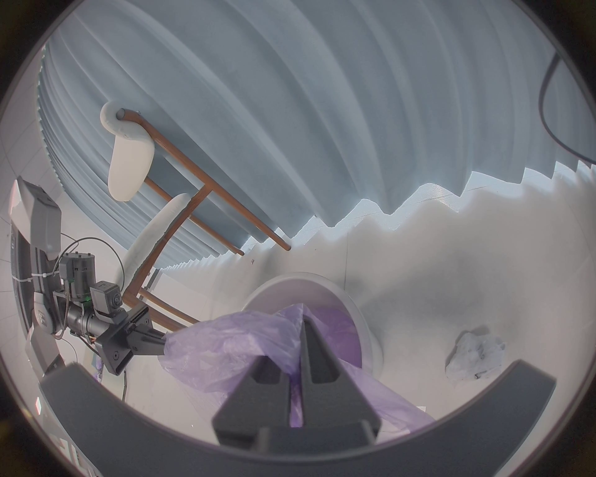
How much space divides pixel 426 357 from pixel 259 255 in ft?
2.453

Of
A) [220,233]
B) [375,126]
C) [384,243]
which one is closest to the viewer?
[375,126]

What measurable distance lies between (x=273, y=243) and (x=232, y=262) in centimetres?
31.8

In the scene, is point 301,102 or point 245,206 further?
point 245,206

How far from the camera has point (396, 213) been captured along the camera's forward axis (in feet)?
1.591

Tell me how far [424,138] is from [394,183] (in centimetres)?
15.2

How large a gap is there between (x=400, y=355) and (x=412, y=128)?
1.756ft

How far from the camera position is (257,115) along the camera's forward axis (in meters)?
0.307

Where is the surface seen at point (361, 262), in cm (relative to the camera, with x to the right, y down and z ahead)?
(19.2, 6.9, 45.9)

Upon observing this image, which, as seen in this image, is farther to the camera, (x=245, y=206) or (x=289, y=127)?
(x=245, y=206)

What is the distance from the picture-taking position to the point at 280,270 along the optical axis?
641mm

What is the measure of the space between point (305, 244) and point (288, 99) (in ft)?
1.635

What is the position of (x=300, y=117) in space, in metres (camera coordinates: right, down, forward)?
(0.006, -0.302, 0.344)

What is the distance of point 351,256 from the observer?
1.623 ft

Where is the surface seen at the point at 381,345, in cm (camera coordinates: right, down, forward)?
(18.6, 23.5, 29.2)

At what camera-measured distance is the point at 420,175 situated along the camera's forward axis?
40.5 cm

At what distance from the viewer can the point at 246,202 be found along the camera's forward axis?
591 mm

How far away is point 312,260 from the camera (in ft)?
1.895

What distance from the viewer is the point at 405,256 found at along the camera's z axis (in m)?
0.385

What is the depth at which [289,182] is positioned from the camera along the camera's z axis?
21.95 inches

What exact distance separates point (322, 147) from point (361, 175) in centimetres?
14.5

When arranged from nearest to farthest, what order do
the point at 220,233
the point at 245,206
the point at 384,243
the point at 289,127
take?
the point at 289,127, the point at 384,243, the point at 245,206, the point at 220,233

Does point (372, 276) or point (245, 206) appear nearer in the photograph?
point (372, 276)
